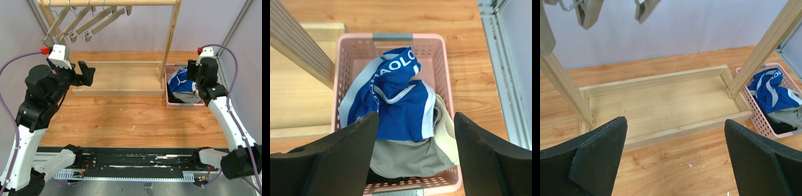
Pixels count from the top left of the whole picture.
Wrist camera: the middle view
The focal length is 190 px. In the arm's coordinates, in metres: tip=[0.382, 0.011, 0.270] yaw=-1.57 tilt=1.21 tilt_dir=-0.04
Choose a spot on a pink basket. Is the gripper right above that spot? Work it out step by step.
Pink basket: at (391, 37)
Going straight down, the gripper lands at: (408, 137)
Gap right in the picture ≈ -0.040 m
Gap up in the picture ≈ 0.193 m
Picture right, in the arm's axes = (cos(yaw), sin(yaw)) = (cos(-1.57), sin(-1.57)) = (0.001, -1.000)
Picture up, in the arm's axes = (-sin(yaw), cos(yaw)) = (1.000, 0.001)
Move = gap right × picture right + gap up × picture up = -0.040 × (0.001, -1.000) + 0.193 × (1.000, 0.001) = (0.193, 0.040) m
Target = tip + move = (0.382, 0.011) + (0.193, 0.040) = (0.575, 0.051) m
Distance to move = √(0.193² + 0.040²) = 0.197 m
Lined up (within 0.02 m)? 0.197 ≥ 0.02, so no
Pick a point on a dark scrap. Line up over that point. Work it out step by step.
Dark scrap: at (373, 178)
Going straight down, the gripper lands at: (408, 137)
Gap right in the picture ≈ -0.054 m
Gap up in the picture ≈ -0.065 m
Picture right, in the arm's axes = (cos(yaw), sin(yaw)) = (cos(-1.57), sin(-1.57)) = (0.001, -1.000)
Picture up, in the arm's axes = (-sin(yaw), cos(yaw)) = (1.000, 0.001)
Move = gap right × picture right + gap up × picture up = -0.054 × (0.001, -1.000) + (-0.065) × (1.000, 0.001) = (-0.065, 0.054) m
Target = tip + move = (0.382, 0.011) + (-0.065, 0.054) = (0.317, 0.065) m
Distance to move = √((-0.065)² + 0.054²) = 0.085 m
Lined up to begin with (within 0.02 m)? 0.085 ≥ 0.02, so no
